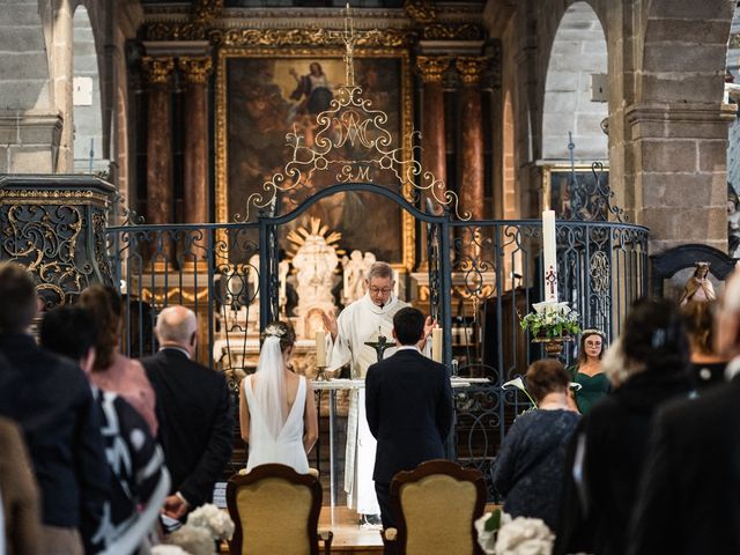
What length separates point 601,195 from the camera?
11.6 metres

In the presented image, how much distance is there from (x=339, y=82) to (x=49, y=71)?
26.4 feet

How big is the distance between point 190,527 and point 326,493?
676 cm

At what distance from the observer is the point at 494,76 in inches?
825

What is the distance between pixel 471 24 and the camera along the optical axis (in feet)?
68.6

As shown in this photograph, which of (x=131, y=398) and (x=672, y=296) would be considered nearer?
(x=131, y=398)

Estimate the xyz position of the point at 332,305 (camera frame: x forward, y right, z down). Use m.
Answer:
(18.20, -0.49, 0.37)

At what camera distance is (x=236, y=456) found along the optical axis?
1268cm

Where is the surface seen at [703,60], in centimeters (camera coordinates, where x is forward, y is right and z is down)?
(1281, 304, -198)

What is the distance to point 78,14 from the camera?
16.9 m

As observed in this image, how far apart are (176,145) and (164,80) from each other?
3.14 feet

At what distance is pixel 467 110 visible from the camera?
20.9m

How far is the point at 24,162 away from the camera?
1311cm

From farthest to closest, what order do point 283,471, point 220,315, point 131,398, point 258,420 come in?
point 220,315
point 258,420
point 283,471
point 131,398

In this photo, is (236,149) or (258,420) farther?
(236,149)

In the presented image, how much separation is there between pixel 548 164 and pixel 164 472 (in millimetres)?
13633

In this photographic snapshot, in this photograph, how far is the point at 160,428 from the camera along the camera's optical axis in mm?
5609

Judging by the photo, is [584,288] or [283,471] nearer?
[283,471]

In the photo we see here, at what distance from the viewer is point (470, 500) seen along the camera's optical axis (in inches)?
276

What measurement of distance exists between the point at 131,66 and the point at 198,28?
1143 mm

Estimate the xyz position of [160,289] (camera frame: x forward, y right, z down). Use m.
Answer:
(19.44, -2.90, 0.17)

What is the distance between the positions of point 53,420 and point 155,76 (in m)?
16.6

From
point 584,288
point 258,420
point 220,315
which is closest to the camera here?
point 258,420
